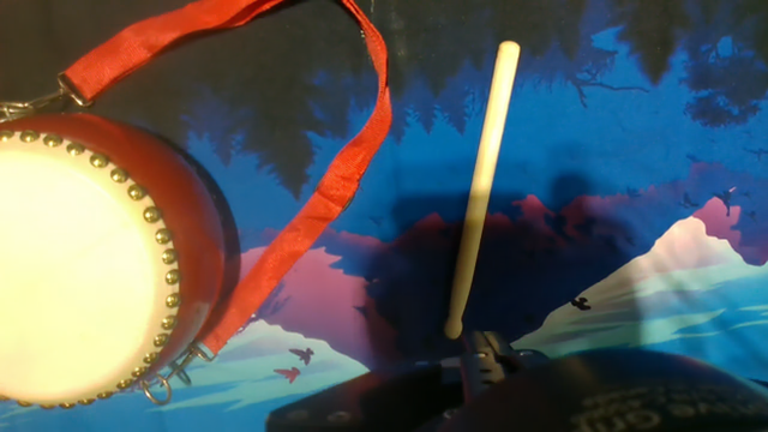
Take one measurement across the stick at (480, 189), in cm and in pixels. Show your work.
Real span ≈ 23.1 cm
Endpoints: (451, 338), (510, 42)
Span in pixels = sqrt((510 - 451)^2 + (338 - 42)^2) = 302 px
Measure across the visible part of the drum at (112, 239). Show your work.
Real span ≈ 16.7 cm
Endpoints: (112, 123), (112, 393)
Span in pixels = 393 - 123 = 270 px
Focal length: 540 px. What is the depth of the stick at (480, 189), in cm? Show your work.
Distance from the camera = focal length * real span / span in pixels = 540 * 23.1 / 302 = 41.3 cm
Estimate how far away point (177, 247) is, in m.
0.318
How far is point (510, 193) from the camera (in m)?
0.417
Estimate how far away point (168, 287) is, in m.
0.314
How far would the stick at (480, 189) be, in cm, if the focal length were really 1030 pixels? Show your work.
Distance from the camera = focal length * real span / span in pixels = 1030 * 23.1 / 302 = 78.8 cm
